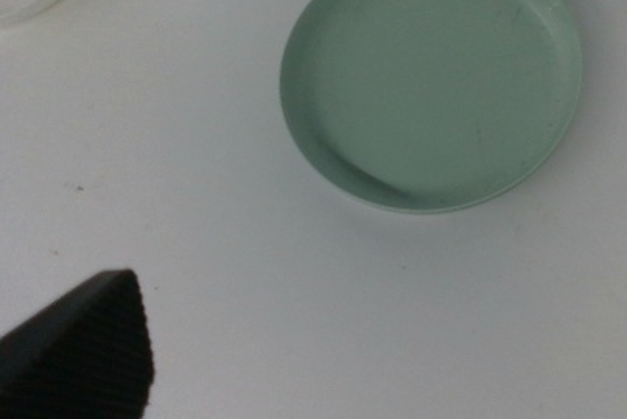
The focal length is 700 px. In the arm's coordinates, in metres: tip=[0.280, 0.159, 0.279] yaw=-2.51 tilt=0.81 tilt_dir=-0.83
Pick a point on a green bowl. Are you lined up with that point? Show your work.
Green bowl: at (433, 73)
Going straight down, the gripper lands: below the picture
Offset right in the picture ≈ -0.014 m
Offset up in the picture ≈ 0.209 m
Picture right, in the arm's axes = (cos(yaw), sin(yaw)) = (cos(-2.51), sin(-2.51)) = (-0.807, -0.590)
Picture up, in the arm's axes = (-sin(yaw), cos(yaw)) = (0.590, -0.807)
Move = offset right × picture right + offset up × picture up = -0.014 × (-0.807, -0.590) + 0.209 × (0.590, -0.807) = (0.135, -0.160) m
New position = tip + move = (0.280, 0.159) + (0.135, -0.160) = (0.415, -0.001) m
Length of the move = √(0.135² + (-0.160)²) = 0.209 m
Lined up (within 0.02 m)? 0.209 ≥ 0.02, so no
